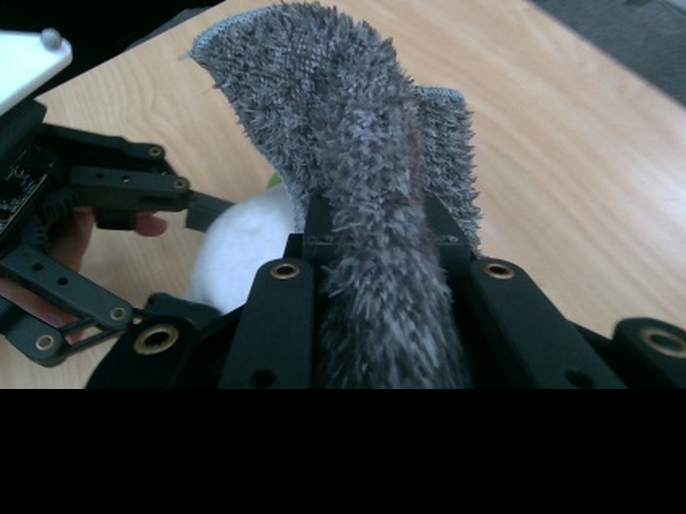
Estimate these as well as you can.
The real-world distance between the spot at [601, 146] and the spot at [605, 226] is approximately 65 millimetres.
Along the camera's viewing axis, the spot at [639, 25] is 1120 millimetres out.
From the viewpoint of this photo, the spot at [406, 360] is 61 millimetres away.
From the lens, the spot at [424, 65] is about 317 millimetres away.
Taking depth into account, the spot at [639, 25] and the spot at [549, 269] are 1341 millimetres apart.
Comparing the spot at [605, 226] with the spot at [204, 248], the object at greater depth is the spot at [605, 226].
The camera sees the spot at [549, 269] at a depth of 234 millimetres.
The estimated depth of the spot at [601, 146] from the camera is 267 millimetres.
